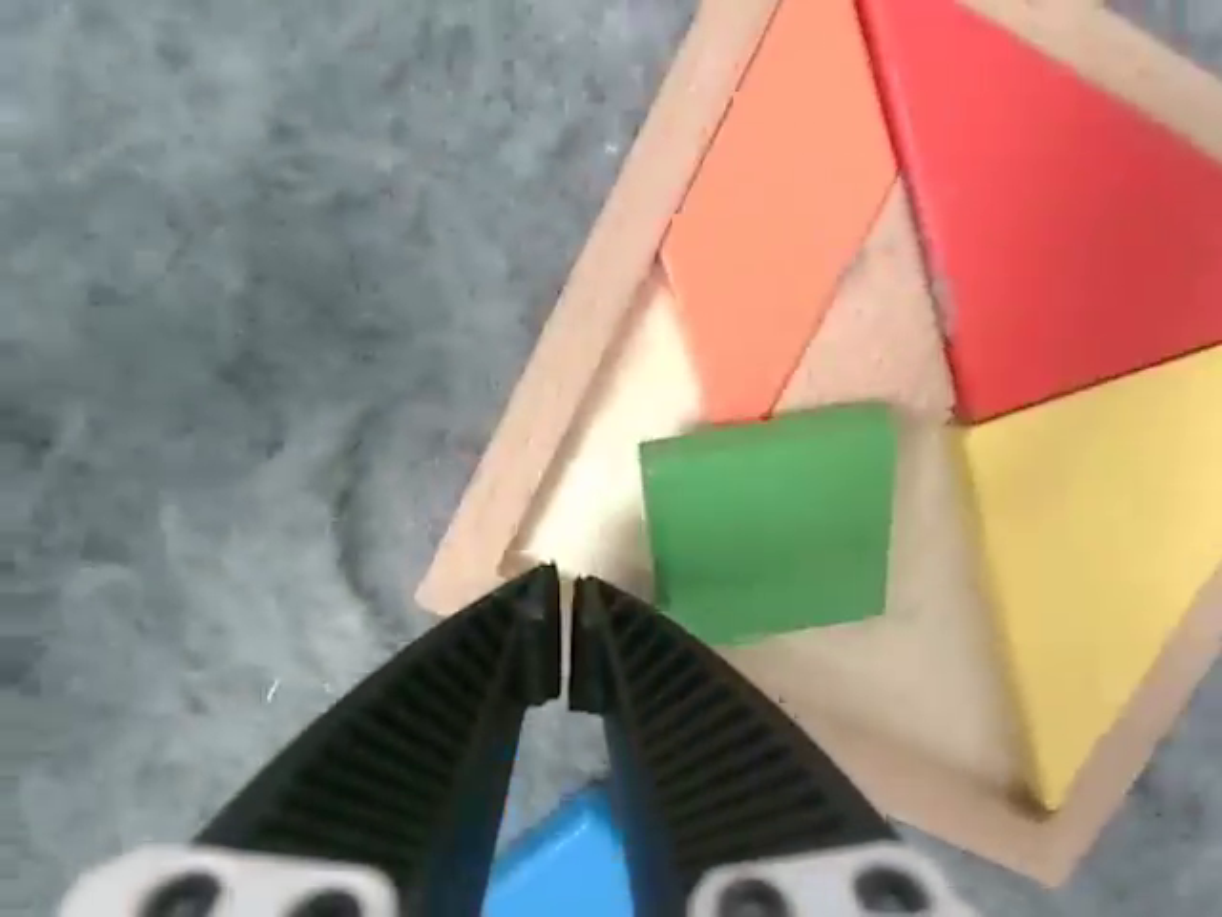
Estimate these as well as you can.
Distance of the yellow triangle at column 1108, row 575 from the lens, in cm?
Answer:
14.1 cm.
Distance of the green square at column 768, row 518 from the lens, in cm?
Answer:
13.5 cm.
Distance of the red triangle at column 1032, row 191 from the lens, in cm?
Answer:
12.9 cm.
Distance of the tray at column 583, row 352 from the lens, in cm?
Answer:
13.2 cm.
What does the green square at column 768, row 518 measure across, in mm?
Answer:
38 mm.
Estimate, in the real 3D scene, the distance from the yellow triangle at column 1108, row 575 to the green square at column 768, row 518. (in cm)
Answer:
5.7 cm.
